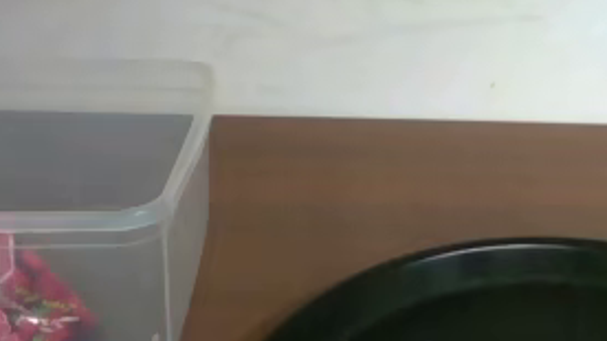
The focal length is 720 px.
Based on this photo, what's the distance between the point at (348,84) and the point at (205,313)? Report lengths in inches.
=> 11.3
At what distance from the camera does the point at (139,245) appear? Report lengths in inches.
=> 11.6
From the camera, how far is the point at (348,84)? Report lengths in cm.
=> 62.1
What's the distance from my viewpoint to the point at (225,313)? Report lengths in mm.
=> 394
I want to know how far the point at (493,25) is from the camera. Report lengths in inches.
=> 23.3
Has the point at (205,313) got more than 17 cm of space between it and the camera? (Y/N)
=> Y
